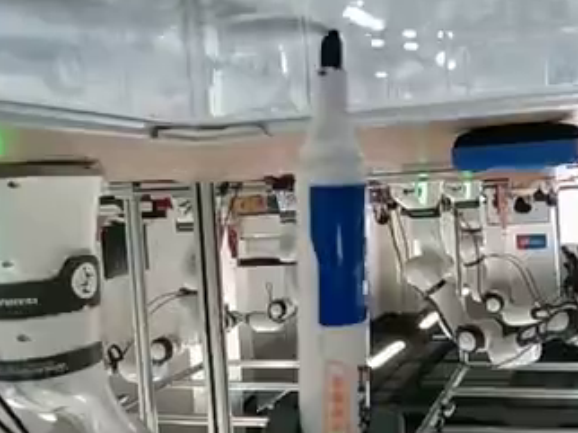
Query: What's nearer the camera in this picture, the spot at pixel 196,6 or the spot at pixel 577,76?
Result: The spot at pixel 196,6
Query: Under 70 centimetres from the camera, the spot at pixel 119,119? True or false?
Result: True
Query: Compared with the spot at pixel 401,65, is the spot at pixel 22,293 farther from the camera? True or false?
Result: True
